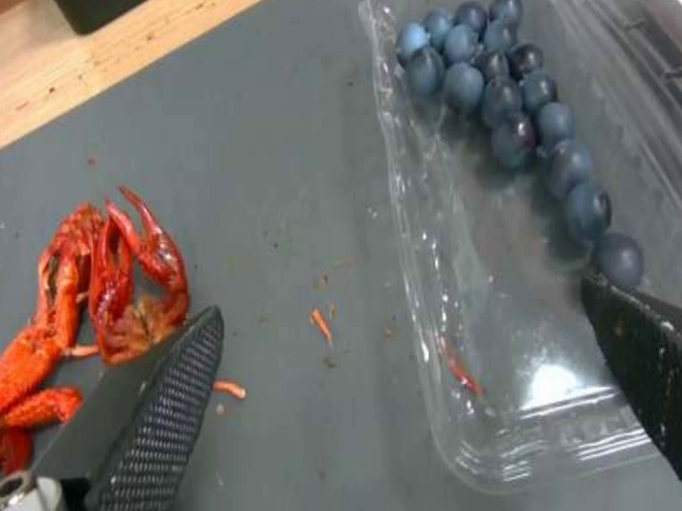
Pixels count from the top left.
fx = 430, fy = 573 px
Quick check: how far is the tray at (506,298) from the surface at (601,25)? 16.7 cm
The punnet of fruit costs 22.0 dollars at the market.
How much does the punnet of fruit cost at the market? The punnet of fruit costs 22.0 dollars.
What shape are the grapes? Round
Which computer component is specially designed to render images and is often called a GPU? Graphics processing unit
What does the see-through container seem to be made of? Clear plastic
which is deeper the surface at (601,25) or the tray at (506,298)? the surface at (601,25)
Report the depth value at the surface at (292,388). 19.4 cm
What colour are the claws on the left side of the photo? Bright red-orange
